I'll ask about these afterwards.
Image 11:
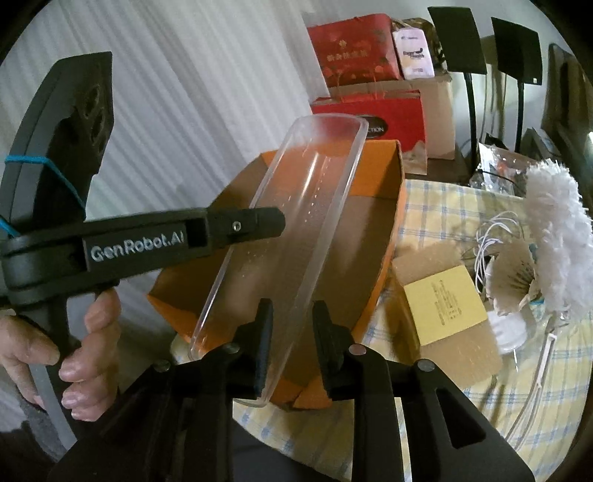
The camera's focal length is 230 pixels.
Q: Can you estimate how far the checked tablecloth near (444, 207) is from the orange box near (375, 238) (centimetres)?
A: About 12.0 cm.
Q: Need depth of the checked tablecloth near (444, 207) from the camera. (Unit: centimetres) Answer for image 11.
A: Its depth is about 26.7 cm.
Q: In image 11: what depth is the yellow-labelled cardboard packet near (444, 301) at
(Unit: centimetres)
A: It's about 13.3 cm away.
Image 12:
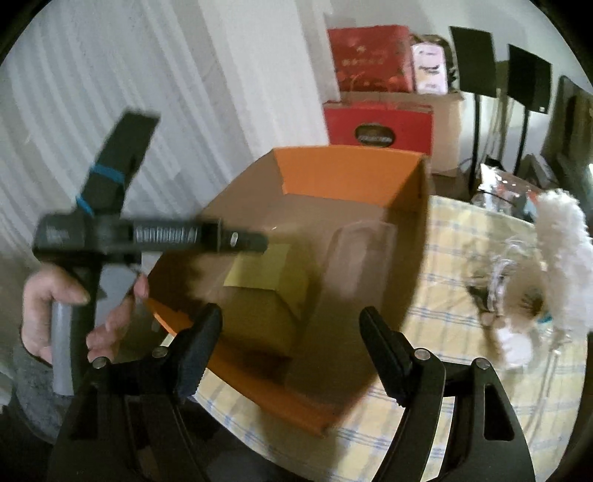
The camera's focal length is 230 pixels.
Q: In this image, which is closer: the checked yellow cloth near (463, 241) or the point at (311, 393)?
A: The point at (311, 393), by the look of it.
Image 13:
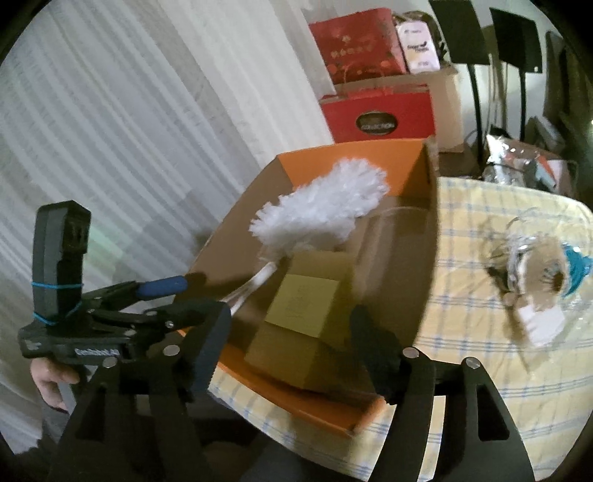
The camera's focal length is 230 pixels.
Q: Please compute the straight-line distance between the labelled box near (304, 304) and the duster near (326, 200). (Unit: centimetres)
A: About 14.2 cm, straight-line.
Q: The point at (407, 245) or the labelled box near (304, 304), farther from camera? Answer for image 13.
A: It's the point at (407, 245).
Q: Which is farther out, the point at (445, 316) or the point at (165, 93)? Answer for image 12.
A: The point at (165, 93) is the farther one.
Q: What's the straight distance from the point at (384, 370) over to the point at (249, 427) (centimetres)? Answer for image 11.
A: Roughly 21.0 cm.
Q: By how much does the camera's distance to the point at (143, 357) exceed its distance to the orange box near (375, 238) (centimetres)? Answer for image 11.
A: Depth difference is 18.5 cm.
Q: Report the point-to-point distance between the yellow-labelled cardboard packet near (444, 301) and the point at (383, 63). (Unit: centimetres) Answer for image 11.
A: About 62.0 cm apart.
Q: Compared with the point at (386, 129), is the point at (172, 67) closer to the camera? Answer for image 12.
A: Yes
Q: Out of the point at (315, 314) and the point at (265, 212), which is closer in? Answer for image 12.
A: The point at (315, 314), I think.
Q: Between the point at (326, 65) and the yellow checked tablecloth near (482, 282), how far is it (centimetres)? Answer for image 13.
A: About 64.6 cm.
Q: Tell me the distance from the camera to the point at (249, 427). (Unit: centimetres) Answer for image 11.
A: I'd say 18.2 cm.
